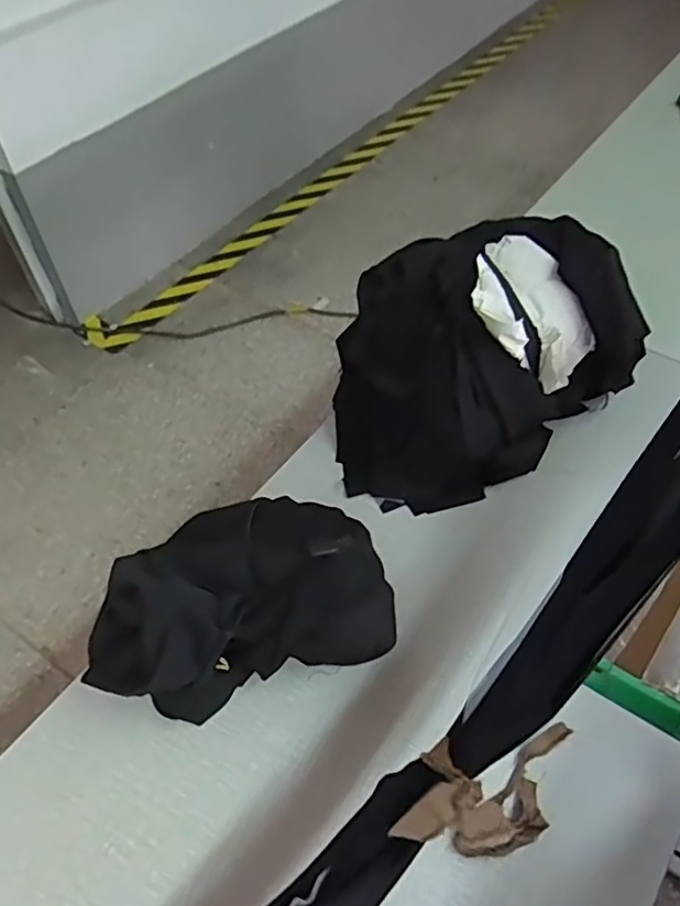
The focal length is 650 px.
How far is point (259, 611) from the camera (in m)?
0.630
